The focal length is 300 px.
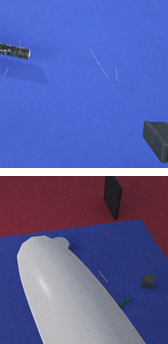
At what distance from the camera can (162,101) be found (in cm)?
18.7

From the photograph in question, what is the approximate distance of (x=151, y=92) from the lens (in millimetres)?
184

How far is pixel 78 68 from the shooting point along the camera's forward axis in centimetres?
16.5

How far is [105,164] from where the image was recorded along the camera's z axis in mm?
172

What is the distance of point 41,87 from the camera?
0.516 feet
